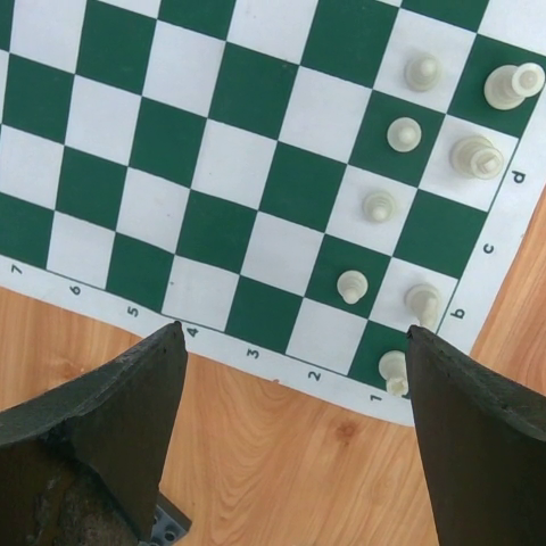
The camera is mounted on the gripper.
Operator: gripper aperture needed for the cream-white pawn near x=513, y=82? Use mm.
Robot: 18
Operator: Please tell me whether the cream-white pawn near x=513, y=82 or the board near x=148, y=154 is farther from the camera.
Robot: board
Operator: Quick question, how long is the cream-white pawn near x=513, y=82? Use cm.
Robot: 2.5
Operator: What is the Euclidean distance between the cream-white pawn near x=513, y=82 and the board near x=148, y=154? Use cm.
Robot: 18.0
